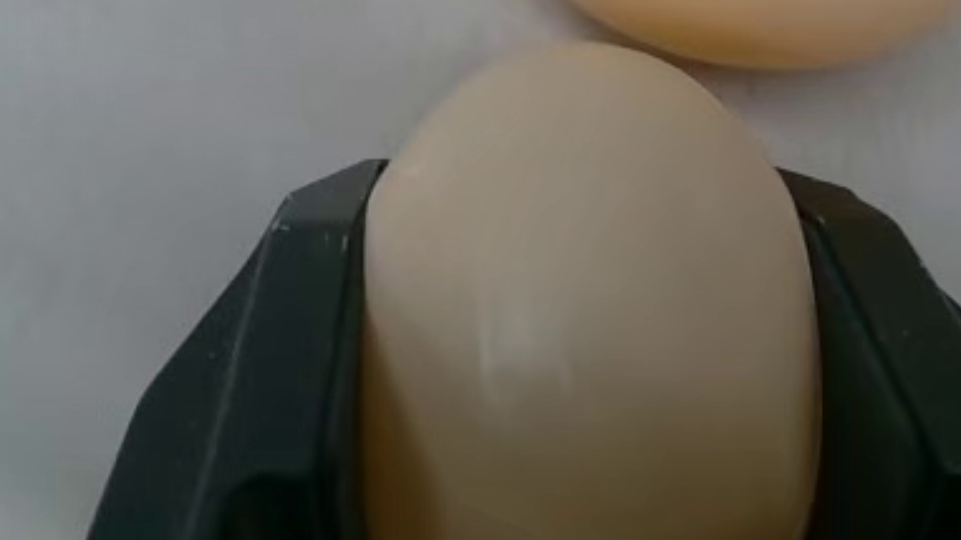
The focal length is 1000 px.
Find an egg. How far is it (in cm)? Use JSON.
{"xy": [591, 405], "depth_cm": 6.6}
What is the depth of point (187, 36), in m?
0.110
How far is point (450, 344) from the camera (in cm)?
6.8
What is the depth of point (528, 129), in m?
0.076
